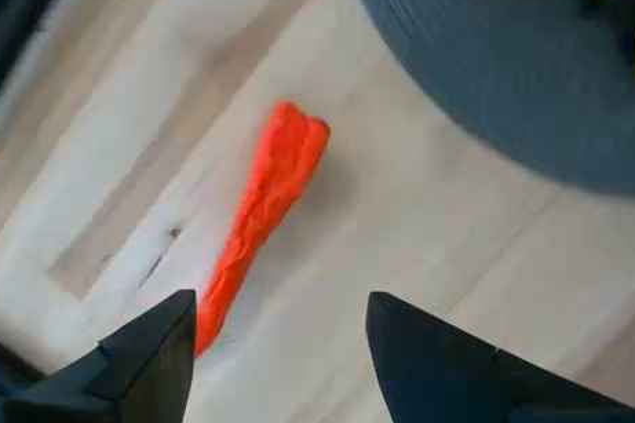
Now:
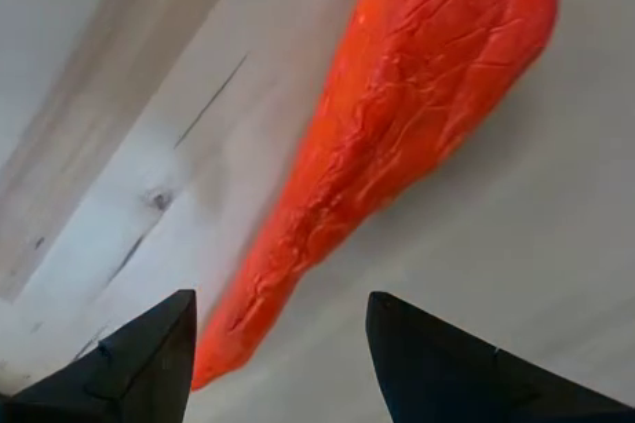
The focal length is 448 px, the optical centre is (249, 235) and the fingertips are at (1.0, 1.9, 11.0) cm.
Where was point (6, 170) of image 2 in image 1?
[99, 213]
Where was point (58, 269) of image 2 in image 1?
[111, 278]
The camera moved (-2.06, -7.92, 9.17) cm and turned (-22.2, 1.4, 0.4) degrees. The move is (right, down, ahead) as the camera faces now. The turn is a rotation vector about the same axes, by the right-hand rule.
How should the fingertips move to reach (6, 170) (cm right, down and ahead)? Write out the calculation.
Match in image 1: (99, 213)
Lens distortion: small
With the camera's turn undone = (99, 213) rotated by (22.2, -1.4, -0.4) degrees = (70, 26)
Parallax in y = 26 − 170 = -144 px
Pixels from centre = 26 − 235 = -209 px
Depth = (focal length × move down − pixels from centre × move ahead) ÷ parallax = (448 × (-7.92) − (-209) × 9.17) ÷ (-144) = (-3548.16 − (-1916.53)) ÷ (-144) = -1631.63 ÷ (-144) = 11.3 cm
Right of the camera = (x − centre x) × depth ÷ focal length = (6 − 249) × 11.3 ÷ 448 = -6.1 cm
Down from the camera = (y − centre y) × depth ÷ focal length = (170 − 235) × 11.3 ÷ 448 = -1.6 cm
From the fingertips = (right, down, depth) − fingertips = (-6.1, -1.6, 11.3) − (1.0, 1.9, 11.0) = (-7.1, -3.5, 0.3) cm
Would the fingertips close on that exact spot? no
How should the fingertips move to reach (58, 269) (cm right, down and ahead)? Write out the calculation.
Match in image 1: (111, 278)
Lens distortion: small
With the camera's turn undone = (111, 278) rotated by (22.2, -1.4, -0.4) degrees = (93, 101)
Parallax in y = 101 − 269 = -168 px
Pixels from centre = 101 − 235 = -134 px
Depth = (focal length × move down − pixels from centre × move ahead) ÷ parallax = (448 × (-7.92) − (-134) × 9.17) ÷ (-168) = (-3548.16 − (-1228.78)) ÷ (-168) = -2319.38 ÷ (-168) = 13.8 cm
Right of the camera = (x − centre x) × depth ÷ focal length = (58 − 249) × 13.8 ÷ 448 = -5.9 cm
Down from the camera = (y − centre y) × depth ÷ focal length = (269 − 235) × 13.8 ÷ 448 = 1.0 cm
From the fingertips = (right, down, depth) − fingertips = (-5.9, 1.0, 13.8) − (1.0, 1.9, 11.0) = (-6.9, -0.9, 2.8) cm
Would the fingertips close on that exact spot? no
